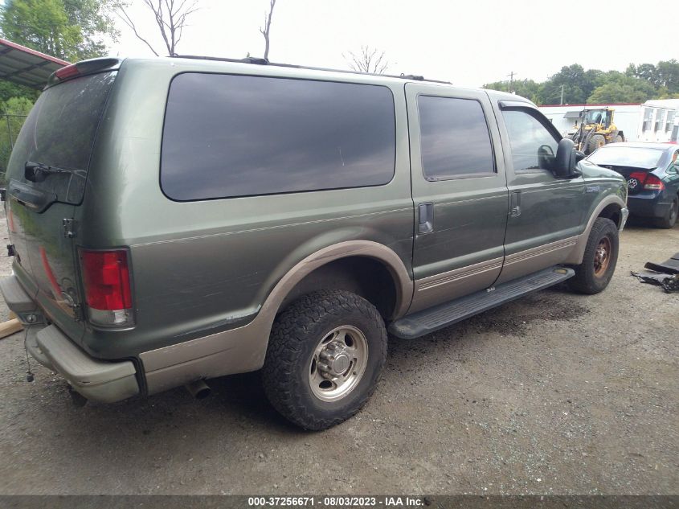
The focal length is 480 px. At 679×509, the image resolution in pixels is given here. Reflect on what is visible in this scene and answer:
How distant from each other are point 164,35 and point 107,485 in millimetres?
20762

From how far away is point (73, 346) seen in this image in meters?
2.25

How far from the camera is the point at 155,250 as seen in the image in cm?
202

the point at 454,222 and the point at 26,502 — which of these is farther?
the point at 454,222

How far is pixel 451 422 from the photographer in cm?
288

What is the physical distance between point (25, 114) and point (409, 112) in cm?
1498

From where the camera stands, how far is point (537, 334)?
4145 millimetres

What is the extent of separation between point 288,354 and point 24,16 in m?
21.0

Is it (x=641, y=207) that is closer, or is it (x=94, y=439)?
(x=94, y=439)

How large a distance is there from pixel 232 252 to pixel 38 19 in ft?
67.7

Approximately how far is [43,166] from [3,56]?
662 centimetres

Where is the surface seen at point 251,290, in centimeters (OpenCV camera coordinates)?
(-43, 18, 235)

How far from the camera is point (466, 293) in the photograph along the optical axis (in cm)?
368

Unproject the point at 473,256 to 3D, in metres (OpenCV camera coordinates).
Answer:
(0.97, 0.02, 3.51)

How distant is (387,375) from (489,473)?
3.65ft

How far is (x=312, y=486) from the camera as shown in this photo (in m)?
2.36

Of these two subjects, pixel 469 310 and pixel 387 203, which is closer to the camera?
pixel 387 203

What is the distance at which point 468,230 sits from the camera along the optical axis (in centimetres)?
339

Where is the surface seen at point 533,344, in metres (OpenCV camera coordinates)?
(1.58, 0.73, 3.94)

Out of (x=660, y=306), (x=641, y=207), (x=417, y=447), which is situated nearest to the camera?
(x=417, y=447)

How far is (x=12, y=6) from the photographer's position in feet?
59.0

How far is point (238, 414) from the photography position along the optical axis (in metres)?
2.95

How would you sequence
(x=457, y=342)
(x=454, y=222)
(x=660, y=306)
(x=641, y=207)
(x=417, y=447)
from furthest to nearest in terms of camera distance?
(x=641, y=207) > (x=660, y=306) > (x=457, y=342) > (x=454, y=222) > (x=417, y=447)
